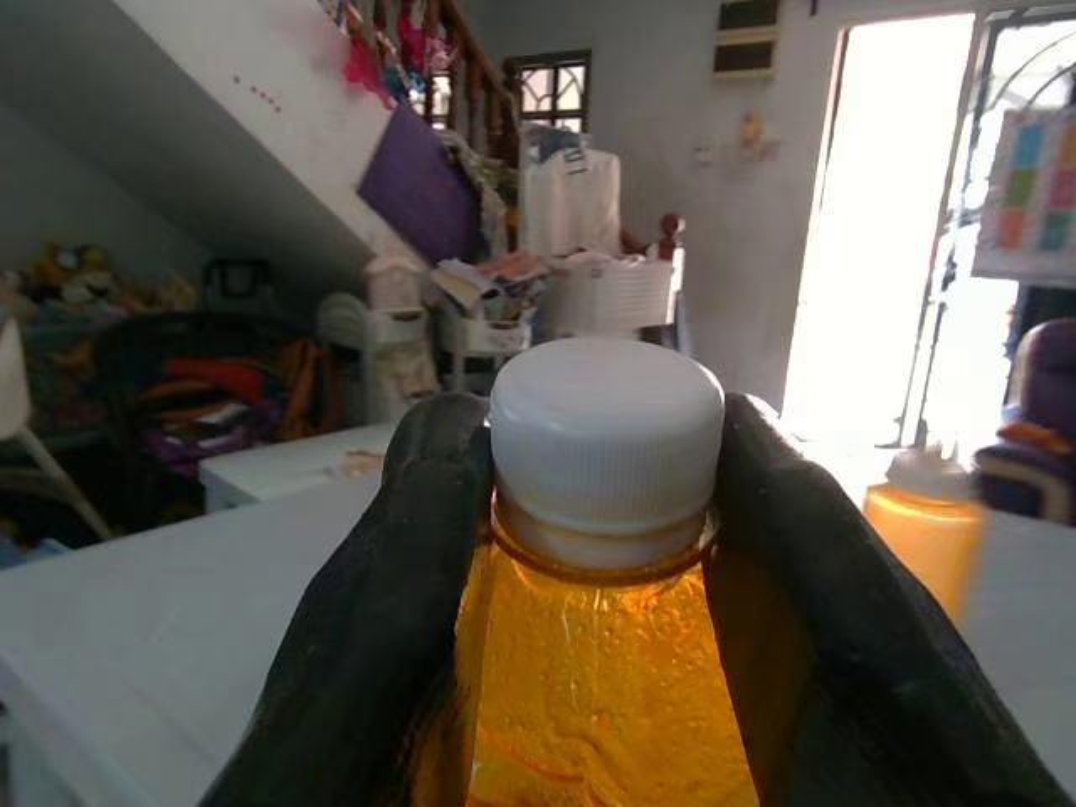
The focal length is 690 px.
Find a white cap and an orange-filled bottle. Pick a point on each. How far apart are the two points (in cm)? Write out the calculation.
White cap: pixel (607, 424), depth ≈ 7.3 cm
Orange-filled bottle: pixel (602, 705), depth ≈ 8.7 cm
Offset across the image ≈ 3.7 cm
Depth offset = 8.7 − 7.3 = 1.4 cm
Total distance = √(offset across the image² + depth offset²) = √(3.7² + 1.4²) = 4.0 cm
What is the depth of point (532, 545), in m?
0.079
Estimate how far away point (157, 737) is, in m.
0.335
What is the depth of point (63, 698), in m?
0.358
